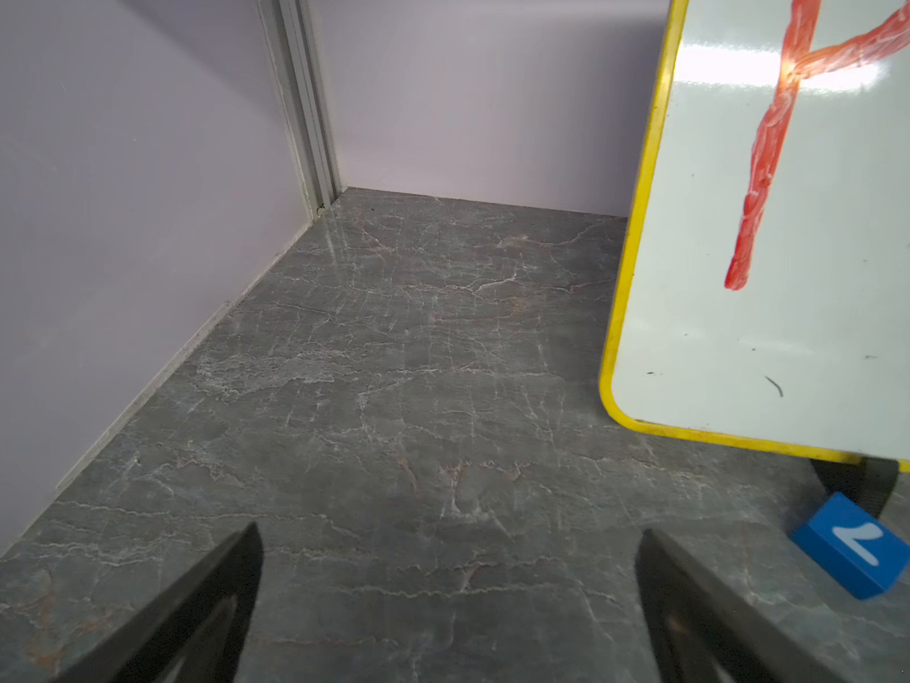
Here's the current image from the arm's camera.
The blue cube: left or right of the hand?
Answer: That's right.
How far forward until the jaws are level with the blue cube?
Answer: Still 0.044 m.
